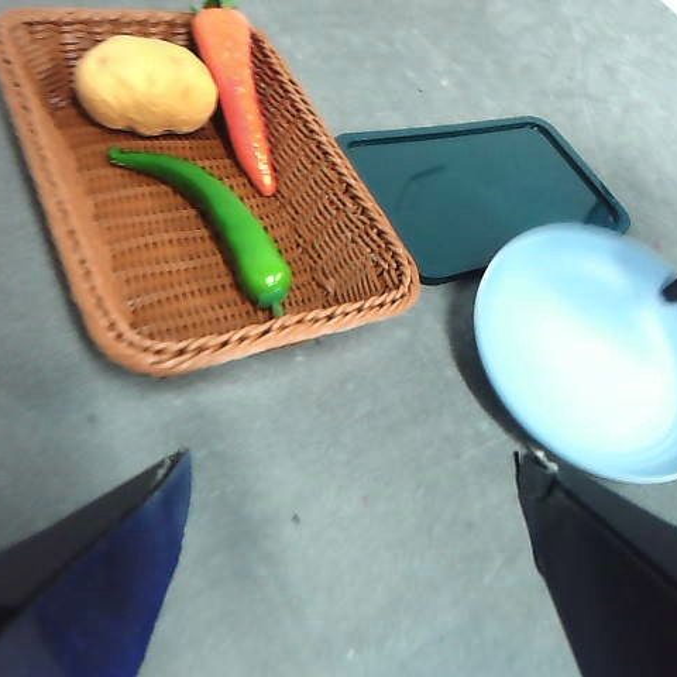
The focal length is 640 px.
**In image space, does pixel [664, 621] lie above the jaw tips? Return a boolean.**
false

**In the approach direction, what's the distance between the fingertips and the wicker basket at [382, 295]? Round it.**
25cm

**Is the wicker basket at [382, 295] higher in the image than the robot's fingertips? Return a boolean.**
true

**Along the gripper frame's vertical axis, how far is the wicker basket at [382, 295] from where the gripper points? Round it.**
down: 4cm

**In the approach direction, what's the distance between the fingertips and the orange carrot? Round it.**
37cm

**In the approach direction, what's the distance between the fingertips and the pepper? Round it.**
30cm

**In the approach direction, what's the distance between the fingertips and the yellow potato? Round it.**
34cm

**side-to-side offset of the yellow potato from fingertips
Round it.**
left: 14cm

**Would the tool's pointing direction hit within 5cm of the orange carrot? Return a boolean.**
false

